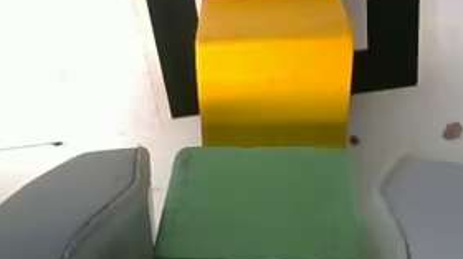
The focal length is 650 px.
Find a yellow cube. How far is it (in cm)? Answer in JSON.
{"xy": [275, 50], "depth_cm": 16.5}
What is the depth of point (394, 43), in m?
0.24
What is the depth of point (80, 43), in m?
0.26
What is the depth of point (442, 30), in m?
0.24
